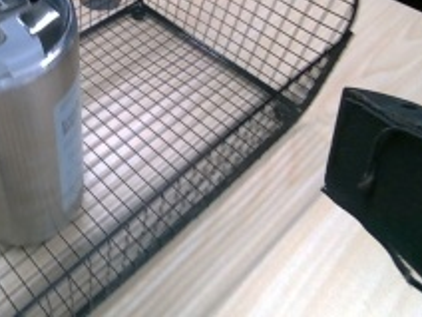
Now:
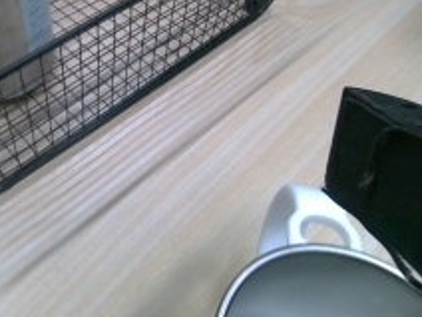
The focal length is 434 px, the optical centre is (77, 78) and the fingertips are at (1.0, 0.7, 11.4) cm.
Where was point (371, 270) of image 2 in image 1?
out of view
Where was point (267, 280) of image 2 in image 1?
out of view
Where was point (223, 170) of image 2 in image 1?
out of view
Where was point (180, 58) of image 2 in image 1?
[212, 185]
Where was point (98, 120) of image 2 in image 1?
[133, 265]
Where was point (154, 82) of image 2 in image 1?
[187, 216]
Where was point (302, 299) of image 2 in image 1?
out of view
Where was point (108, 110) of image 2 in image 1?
[143, 253]
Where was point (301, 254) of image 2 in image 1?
out of view
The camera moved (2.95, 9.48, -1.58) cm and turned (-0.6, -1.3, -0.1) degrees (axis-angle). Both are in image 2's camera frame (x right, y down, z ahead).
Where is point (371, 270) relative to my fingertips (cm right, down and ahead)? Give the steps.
Same point in image 1: out of view, so can't triangulate
Estimated depth ~ 14.8 cm
Right of the camera = (x - centre x) * depth / focal length = (371 - 77) * 14.8 / 434 = 10.0 cm
Down from the camera = (y - centre y) * depth / focal length = (270 - 78) * 14.8 / 434 = 6.5 cm
From the fingertips = (right, down, depth) - fingertips = (10.0, 6.5, 14.8) - (1.0, 0.7, 11.4) = (9.0, 5.8, 3.4) cm
Would the fingertips close on that exact spot? no
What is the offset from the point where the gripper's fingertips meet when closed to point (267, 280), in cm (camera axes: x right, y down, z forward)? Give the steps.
Same point in image 1: out of view, so can't triangulate
Estimated depth ~ 15.4 cm
Right of the camera = (x - centre x) * depth / focal length = (267 - 77) * 15.4 / 434 = 6.7 cm
Down from the camera = (y - centre y) * depth / focal length = (280 - 78) * 15.4 / 434 = 7.2 cm
From the fingertips = (right, down, depth) - fingertips = (6.7, 7.2, 15.4) - (1.0, 0.7, 11.4) = (5.7, 6.5, 4.0) cm
Would the fingertips close on that exact spot? no
